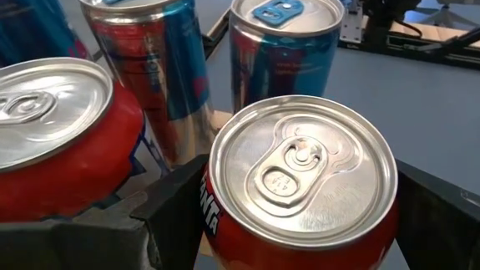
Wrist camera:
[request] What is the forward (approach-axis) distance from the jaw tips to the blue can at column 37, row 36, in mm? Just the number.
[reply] 65
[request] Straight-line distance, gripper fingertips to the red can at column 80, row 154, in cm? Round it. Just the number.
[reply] 7
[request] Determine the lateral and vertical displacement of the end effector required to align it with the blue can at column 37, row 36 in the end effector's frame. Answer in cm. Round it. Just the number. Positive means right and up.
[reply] [-14, 5]
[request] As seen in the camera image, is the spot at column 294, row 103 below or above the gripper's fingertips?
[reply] above
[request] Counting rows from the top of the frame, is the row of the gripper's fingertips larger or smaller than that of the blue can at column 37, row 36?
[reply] larger
